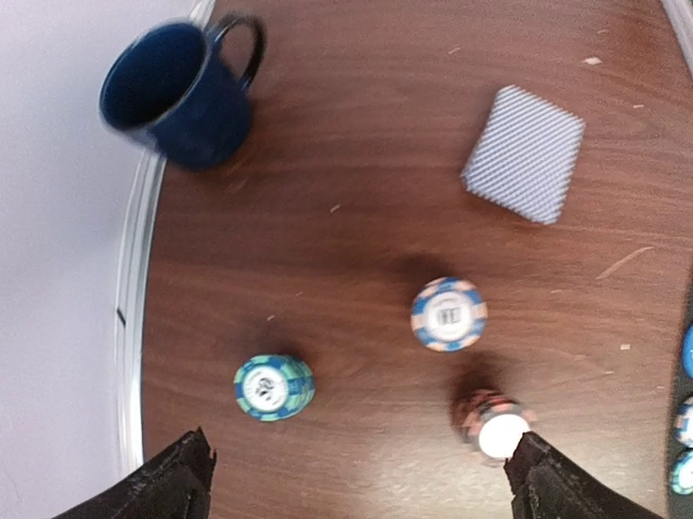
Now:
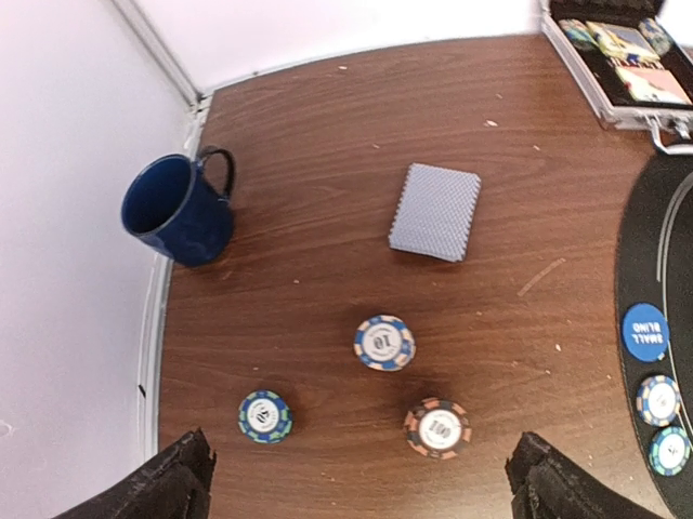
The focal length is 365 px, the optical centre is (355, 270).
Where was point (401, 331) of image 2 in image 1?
[472, 306]
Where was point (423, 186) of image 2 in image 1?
[514, 116]
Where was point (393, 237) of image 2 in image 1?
[469, 176]
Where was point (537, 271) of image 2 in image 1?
[621, 255]
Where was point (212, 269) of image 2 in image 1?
[219, 177]
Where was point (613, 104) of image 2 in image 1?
out of view
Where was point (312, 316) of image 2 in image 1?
[352, 259]
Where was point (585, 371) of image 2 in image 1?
[642, 378]
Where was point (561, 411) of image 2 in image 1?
[610, 416]
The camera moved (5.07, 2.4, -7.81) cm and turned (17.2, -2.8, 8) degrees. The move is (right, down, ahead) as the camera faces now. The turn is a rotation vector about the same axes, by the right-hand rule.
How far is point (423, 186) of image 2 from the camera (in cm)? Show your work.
Same point in image 1: (514, 116)
Lens distortion: too large to triangulate
Depth by eye ≈ 31.5 cm
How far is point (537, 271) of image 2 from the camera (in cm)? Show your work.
Same point in image 1: (621, 255)
Lens distortion: too large to triangulate
Depth by eye ≈ 28.1 cm
